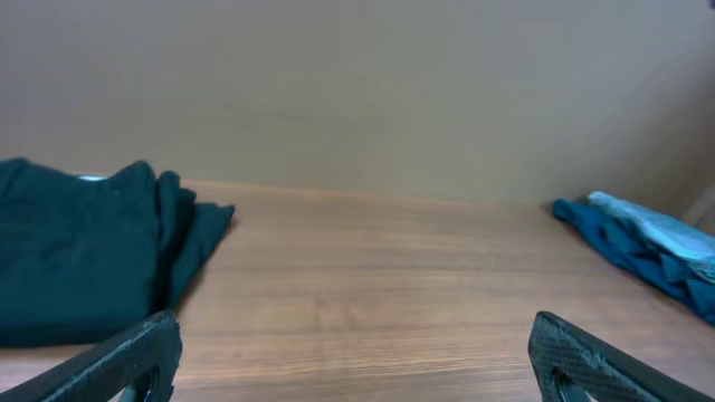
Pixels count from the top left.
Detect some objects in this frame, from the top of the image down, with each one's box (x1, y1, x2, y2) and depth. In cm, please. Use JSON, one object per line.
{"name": "dark teal cloth", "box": [0, 160, 235, 346], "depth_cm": 31.7}
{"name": "blue cloth", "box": [588, 191, 715, 284], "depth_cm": 63.3}
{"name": "blue cloth", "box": [553, 200, 715, 325], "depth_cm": 62.0}

